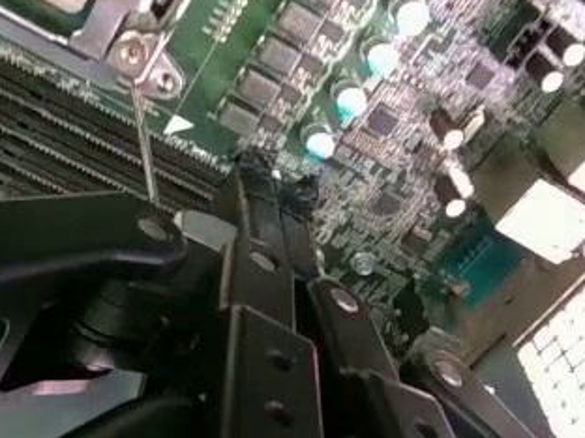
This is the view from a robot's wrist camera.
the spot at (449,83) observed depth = 21.1 centimeters.
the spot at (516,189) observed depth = 20.2 centimeters.
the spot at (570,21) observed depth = 20.4 centimeters.
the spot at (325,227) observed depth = 23.2 centimeters.
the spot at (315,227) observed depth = 23.2 centimeters.
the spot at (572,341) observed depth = 19.7 centimeters.
